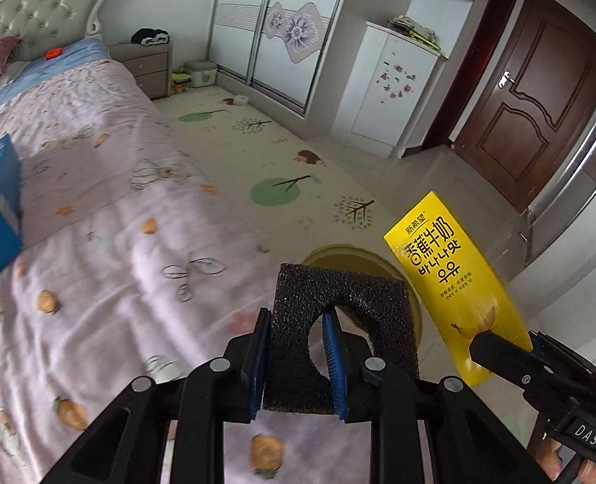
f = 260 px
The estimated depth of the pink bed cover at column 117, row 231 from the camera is 15.1 cm.
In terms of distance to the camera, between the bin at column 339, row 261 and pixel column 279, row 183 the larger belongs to pixel column 279, row 183.
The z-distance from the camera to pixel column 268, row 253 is 17.5 cm.
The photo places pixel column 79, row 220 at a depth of 14.7 cm.
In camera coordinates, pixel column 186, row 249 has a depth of 15.0 cm.
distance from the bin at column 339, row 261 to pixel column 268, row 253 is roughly 38.7 cm
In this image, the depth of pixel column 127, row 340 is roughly 10.7 cm.
